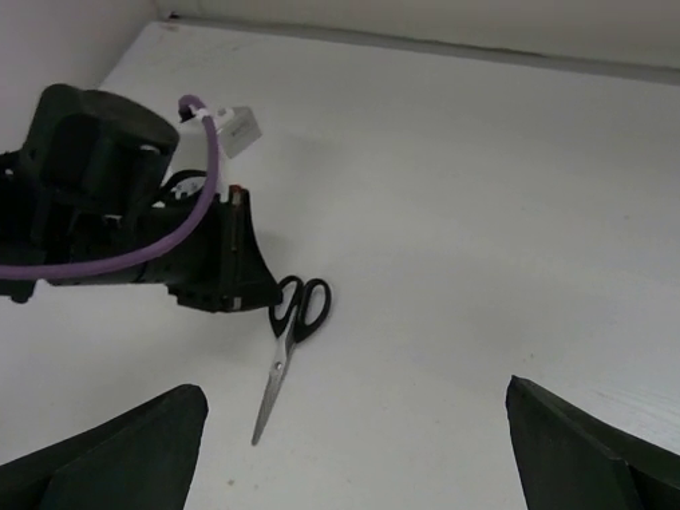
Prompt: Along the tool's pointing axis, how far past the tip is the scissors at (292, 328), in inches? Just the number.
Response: 9.0

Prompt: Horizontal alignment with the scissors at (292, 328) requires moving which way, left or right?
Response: left

